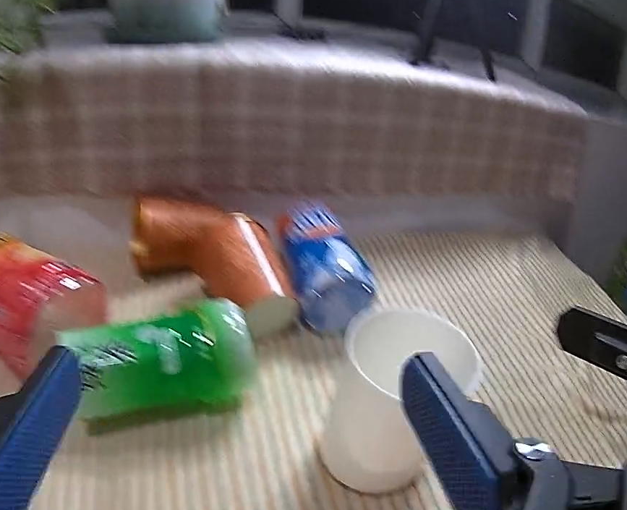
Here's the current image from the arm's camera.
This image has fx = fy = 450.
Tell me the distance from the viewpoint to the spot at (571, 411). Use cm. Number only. 32.1
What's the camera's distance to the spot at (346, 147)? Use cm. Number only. 44.4
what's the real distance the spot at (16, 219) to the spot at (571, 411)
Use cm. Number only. 55.3
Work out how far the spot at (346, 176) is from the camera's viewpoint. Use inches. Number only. 18.2
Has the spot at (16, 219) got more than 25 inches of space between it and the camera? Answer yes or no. no
